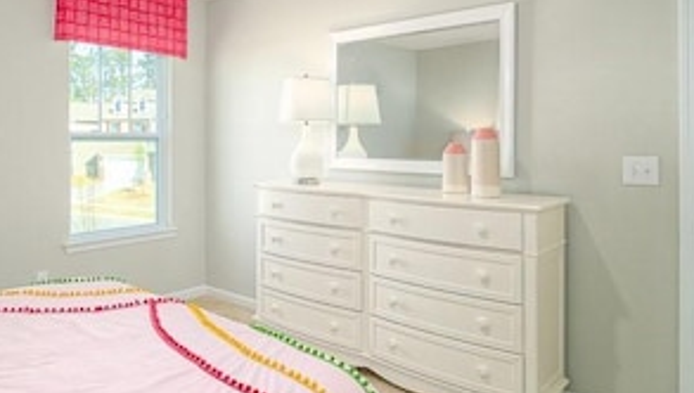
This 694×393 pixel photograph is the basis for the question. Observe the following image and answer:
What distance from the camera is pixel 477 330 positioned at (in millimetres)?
2856

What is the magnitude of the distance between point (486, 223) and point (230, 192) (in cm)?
217

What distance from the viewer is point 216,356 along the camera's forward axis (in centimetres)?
163

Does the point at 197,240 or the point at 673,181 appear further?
the point at 197,240

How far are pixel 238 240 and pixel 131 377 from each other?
295 cm

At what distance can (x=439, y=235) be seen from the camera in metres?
2.93

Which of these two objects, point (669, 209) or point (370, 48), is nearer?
point (669, 209)

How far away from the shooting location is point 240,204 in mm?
4347

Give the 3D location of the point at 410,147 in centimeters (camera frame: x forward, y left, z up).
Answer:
(352, -32, 28)

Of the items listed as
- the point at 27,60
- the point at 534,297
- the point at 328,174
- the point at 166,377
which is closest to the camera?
the point at 166,377

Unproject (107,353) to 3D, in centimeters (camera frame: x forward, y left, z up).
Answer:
(159, 68, -45)

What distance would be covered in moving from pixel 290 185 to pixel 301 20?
1.19 meters

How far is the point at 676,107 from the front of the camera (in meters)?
2.83

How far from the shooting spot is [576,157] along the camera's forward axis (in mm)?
3067

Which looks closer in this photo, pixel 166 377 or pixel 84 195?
pixel 166 377

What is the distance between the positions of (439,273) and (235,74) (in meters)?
2.22

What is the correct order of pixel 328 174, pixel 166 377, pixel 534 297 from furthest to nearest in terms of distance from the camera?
pixel 328 174
pixel 534 297
pixel 166 377

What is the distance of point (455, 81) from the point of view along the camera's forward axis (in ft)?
11.0

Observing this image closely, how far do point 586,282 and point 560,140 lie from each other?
0.67 meters

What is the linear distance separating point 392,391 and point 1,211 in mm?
2413

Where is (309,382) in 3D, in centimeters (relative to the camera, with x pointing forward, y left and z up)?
(152, 11, -47)

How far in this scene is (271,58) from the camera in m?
4.11

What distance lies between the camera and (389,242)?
310 cm
